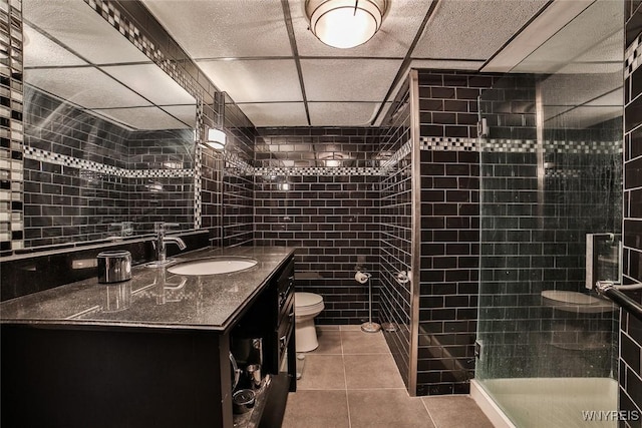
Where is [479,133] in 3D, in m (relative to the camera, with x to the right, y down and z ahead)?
(1.07, -0.54, 1.82)

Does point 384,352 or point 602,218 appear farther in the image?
point 384,352

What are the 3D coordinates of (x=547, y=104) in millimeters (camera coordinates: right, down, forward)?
(1192, -576, 1426)

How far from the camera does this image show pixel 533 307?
60.4 inches

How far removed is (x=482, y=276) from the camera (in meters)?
1.84

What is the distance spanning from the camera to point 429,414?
1656mm

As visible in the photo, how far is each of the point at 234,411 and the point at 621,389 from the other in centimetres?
134

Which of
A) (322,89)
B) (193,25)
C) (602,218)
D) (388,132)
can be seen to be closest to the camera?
(602,218)

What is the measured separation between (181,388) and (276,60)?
69.2 inches

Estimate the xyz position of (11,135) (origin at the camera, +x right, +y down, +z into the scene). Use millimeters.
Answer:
(-945, -239, 827)

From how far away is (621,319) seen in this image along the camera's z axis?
0.88 metres

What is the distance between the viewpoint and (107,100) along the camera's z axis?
3.95 ft

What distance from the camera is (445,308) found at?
6.08 ft

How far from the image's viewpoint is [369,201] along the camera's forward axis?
9.77 feet

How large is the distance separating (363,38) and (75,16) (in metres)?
1.16

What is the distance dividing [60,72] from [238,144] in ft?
5.09

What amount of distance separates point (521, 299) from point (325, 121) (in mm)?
2243

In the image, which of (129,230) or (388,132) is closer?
(129,230)

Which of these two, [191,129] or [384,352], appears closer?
[191,129]

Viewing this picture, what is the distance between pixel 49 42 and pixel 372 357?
2.67m

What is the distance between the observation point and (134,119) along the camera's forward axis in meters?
1.35

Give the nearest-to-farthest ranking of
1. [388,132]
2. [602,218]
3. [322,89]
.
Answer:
1. [602,218]
2. [322,89]
3. [388,132]

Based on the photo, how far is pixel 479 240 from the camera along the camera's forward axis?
1859 mm
